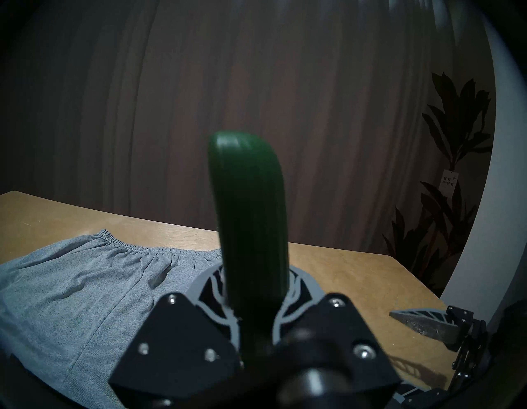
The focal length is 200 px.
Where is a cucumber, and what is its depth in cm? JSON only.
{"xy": [250, 223], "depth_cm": 7.4}
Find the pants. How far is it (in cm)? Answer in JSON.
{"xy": [71, 285], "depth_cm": 21.8}
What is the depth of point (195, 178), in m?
1.096
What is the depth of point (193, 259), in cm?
35.2
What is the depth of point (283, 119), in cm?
101.7
